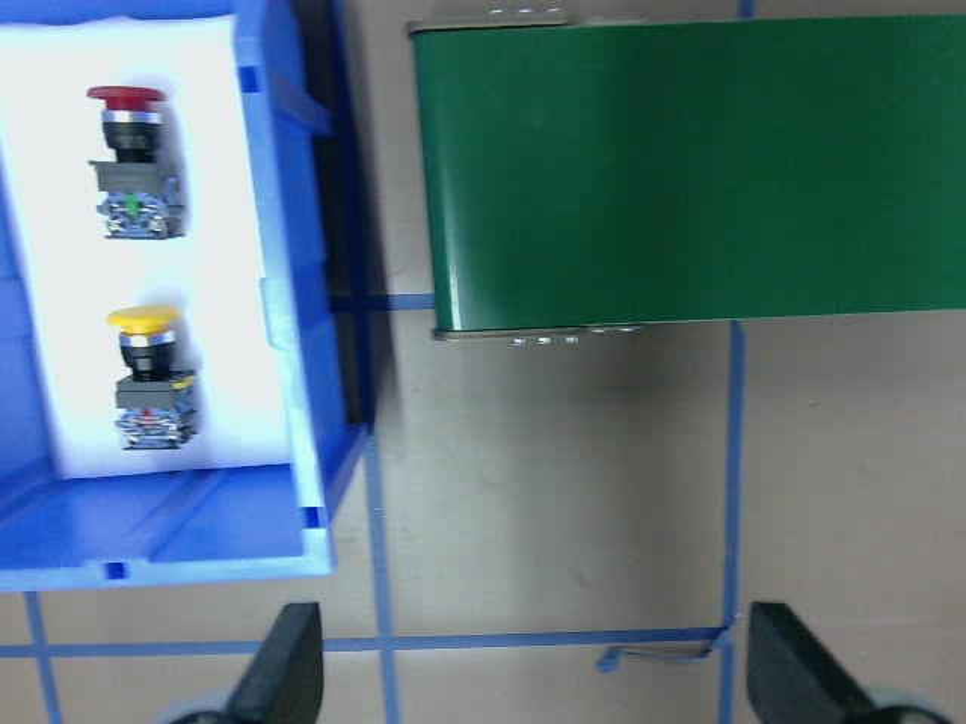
1. How far laterally do the gripper fingers have to travel to be aligned with the yellow-capped button in centimeters? Reply in plain English.
The side-to-side move that centers the gripper on the yellow-capped button is 21.2 cm left.
2. Project the fingertip-to-yellow-capped button vector onto the approach axis: how long is it in centimeters? Reply in plain English.
To be level with the yellow-capped button, the gripper must still advance 24.5 cm.
3. Up-down offset from the TCP line to the yellow-capped button, per the wrist camera in centimeters? Reply in plain English.
From the hand camera's perspective, the yellow-capped button is offset from the gripper centerline by 5.7 cm up.
